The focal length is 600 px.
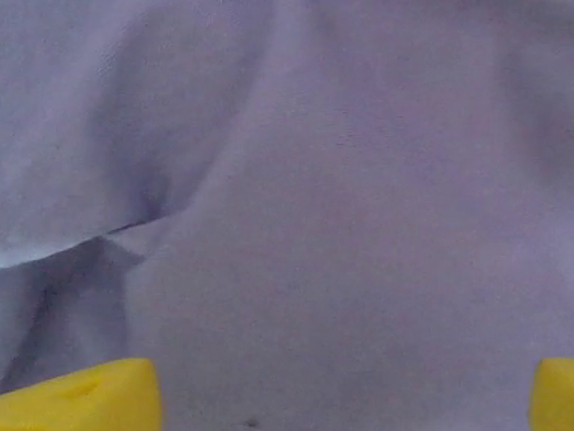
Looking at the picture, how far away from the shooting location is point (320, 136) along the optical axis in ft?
0.470

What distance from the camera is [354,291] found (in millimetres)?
143

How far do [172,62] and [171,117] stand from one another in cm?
1.3

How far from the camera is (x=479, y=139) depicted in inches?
5.60

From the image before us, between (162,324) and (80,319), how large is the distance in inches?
0.74

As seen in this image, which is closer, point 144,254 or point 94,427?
point 94,427

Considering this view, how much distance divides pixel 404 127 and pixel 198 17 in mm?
56

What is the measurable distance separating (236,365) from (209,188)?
0.042 metres

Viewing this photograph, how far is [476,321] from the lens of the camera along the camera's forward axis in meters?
0.143

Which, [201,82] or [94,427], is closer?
[94,427]

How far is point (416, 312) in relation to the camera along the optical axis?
14.3 centimetres

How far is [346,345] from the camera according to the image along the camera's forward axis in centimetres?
14.3

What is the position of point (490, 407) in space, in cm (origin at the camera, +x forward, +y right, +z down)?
(14.2, 4.9, 4.6)

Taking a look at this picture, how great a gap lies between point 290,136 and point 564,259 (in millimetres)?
73

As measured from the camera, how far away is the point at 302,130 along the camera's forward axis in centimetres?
14.3

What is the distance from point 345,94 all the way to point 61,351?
0.089 metres

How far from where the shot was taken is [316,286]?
14.3 cm

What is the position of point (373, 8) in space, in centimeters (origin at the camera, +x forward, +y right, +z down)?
(14.0, 2.1, -5.0)

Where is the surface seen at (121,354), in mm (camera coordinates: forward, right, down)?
(143, -38, 32)

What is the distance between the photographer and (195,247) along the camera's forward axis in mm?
143
